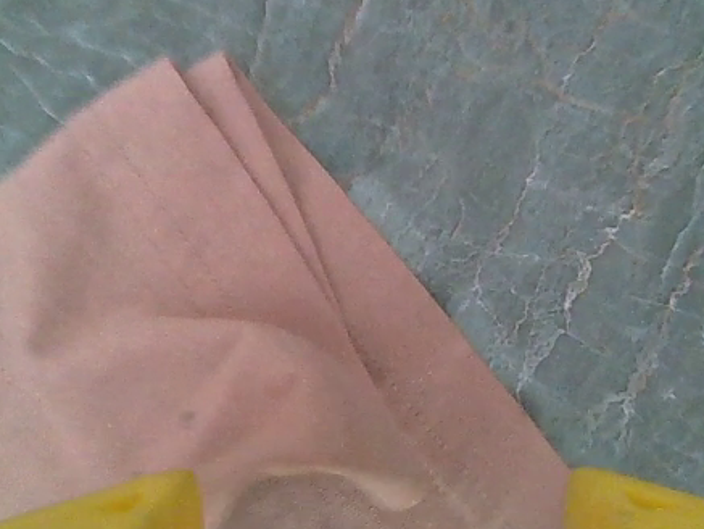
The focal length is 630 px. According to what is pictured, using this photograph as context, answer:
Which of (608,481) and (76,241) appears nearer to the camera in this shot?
(608,481)

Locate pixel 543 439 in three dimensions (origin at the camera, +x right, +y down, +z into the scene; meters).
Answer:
(0.043, 0.040, 0.140)

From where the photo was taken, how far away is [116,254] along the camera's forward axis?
0.146 meters

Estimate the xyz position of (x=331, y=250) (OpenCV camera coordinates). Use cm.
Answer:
(-0.5, -0.3, 14.5)

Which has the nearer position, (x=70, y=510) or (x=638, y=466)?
(x=70, y=510)

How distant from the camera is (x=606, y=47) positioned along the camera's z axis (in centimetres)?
14.8

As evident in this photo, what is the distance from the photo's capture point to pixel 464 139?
5.82 inches

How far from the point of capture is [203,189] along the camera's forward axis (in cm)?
13.9

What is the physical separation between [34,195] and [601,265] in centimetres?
13.2

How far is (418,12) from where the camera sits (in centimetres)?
15.1

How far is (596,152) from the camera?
146mm

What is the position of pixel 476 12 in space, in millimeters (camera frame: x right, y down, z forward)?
(30, -61, 150)

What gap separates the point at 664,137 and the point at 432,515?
10.3cm

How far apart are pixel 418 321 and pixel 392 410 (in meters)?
0.021

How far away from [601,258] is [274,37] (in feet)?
0.308

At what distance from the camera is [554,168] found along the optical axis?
0.146m

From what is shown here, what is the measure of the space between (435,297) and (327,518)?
5.5 centimetres

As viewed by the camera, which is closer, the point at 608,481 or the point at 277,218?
the point at 608,481

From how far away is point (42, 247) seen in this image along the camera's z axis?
148 mm

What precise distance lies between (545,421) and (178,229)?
0.093 metres

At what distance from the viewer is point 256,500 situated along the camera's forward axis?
0.143 meters
